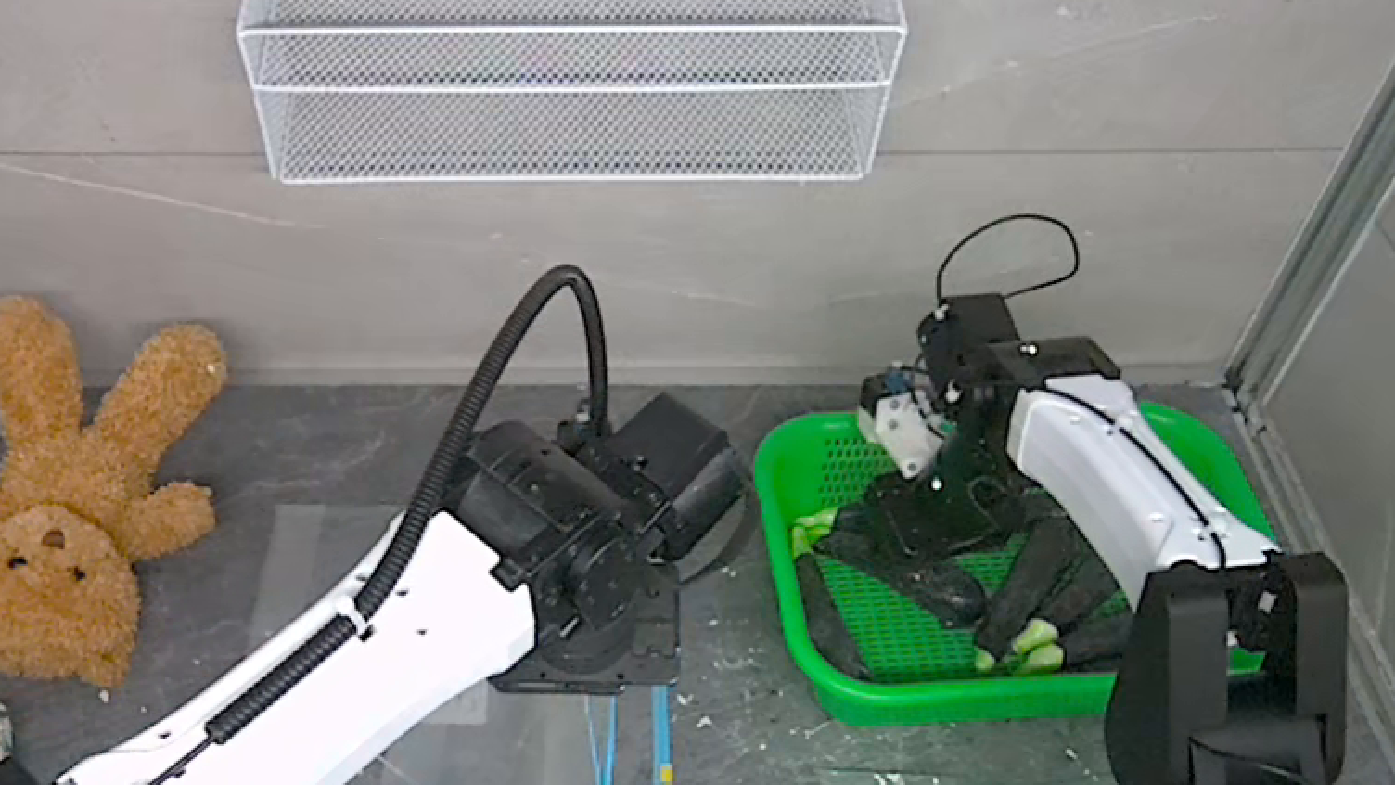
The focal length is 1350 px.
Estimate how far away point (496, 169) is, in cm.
96.5
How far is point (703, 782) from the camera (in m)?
0.979
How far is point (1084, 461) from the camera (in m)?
0.743
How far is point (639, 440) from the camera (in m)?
0.613
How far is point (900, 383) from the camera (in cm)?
101.0
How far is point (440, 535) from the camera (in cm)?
53.0
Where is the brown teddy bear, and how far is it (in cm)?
(56, 529), 99.1 cm
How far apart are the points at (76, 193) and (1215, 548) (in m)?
0.890
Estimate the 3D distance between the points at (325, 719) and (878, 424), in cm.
64.0
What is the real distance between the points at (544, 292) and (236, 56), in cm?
38.1
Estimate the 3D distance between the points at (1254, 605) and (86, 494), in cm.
80.1
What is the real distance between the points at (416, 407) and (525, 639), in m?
0.703
